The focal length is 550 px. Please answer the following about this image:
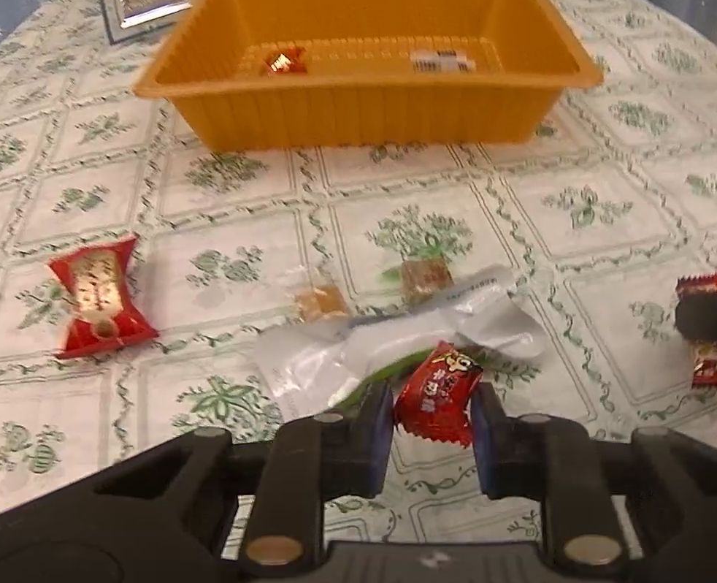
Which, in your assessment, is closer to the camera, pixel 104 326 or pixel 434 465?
pixel 434 465

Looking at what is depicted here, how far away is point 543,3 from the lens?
340mm

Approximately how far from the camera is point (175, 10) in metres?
0.477

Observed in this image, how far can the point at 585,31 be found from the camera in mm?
452

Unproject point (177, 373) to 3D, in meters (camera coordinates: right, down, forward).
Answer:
(-0.081, 0.036, 0.231)

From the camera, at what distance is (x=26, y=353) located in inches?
9.42

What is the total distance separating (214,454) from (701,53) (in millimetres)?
557

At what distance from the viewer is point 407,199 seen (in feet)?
0.983

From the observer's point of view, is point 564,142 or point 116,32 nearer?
point 564,142

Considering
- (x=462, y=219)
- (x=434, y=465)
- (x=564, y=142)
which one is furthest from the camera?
(x=564, y=142)

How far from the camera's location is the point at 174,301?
0.258 metres

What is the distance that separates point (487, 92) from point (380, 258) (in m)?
0.114

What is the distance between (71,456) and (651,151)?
38.1 centimetres

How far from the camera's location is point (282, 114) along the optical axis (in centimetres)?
30.6

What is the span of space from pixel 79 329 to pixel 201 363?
0.193 ft

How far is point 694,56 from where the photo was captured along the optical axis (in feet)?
1.376

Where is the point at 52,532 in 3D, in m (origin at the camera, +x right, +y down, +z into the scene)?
(-0.043, 0.033, 0.062)

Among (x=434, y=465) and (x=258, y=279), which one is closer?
(x=434, y=465)

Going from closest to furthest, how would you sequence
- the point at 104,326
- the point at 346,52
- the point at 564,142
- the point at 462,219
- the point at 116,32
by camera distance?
the point at 104,326 < the point at 462,219 < the point at 564,142 < the point at 346,52 < the point at 116,32

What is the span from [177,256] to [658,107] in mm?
359

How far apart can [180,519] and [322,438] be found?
0.034m

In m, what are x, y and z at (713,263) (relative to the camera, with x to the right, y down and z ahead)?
(0.191, -0.013, 0.250)

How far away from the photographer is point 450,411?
0.145m
